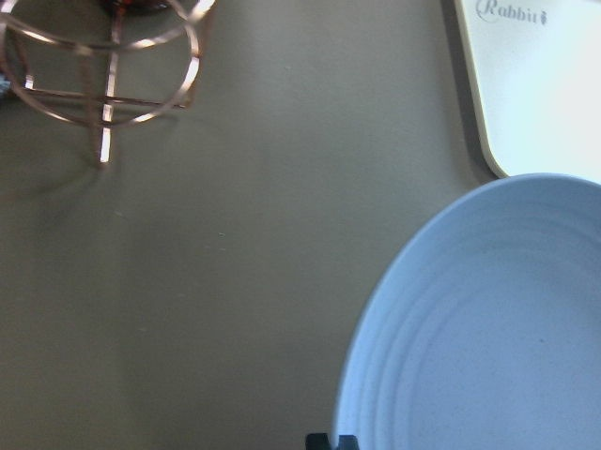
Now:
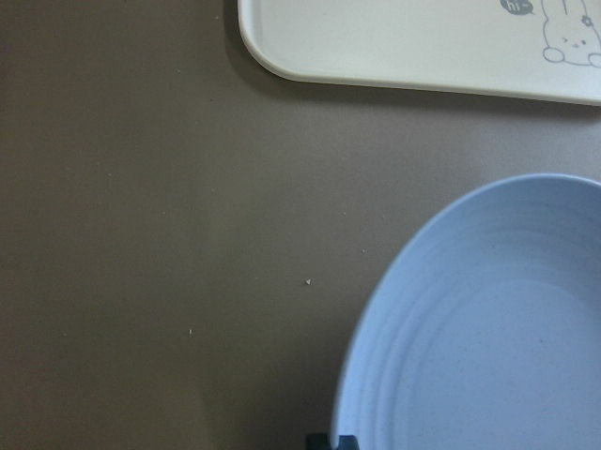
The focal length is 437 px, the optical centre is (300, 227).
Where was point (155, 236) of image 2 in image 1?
hidden
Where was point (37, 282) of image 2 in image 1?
hidden
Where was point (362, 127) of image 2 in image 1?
hidden
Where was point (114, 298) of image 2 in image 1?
hidden
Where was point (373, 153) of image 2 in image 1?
hidden
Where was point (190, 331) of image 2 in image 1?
hidden
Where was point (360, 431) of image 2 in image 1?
moved
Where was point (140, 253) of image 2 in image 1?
hidden
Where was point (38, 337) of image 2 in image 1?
hidden
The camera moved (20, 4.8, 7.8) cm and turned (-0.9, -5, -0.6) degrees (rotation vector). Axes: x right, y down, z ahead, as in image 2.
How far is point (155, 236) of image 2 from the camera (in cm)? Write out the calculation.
In image 1: hidden, so can't triangulate
Estimated depth ~ 21.6 cm
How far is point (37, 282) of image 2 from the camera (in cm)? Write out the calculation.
In image 1: hidden, so can't triangulate
Estimated depth ~ 19.8 cm
